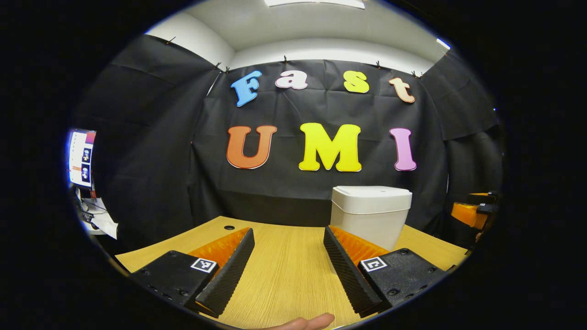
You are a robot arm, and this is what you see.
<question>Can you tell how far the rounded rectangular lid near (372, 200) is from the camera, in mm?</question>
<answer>Roughly 272 millimeters</answer>
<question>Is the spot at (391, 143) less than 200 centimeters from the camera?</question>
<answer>Yes</answer>
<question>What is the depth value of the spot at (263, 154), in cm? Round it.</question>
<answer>Roughly 79 centimeters</answer>
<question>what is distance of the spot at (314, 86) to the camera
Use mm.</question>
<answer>Roughly 815 millimeters</answer>
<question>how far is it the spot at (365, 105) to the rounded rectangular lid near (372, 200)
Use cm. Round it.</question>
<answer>Roughly 78 centimeters</answer>
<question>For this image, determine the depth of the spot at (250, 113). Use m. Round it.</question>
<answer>Roughly 0.82 meters</answer>
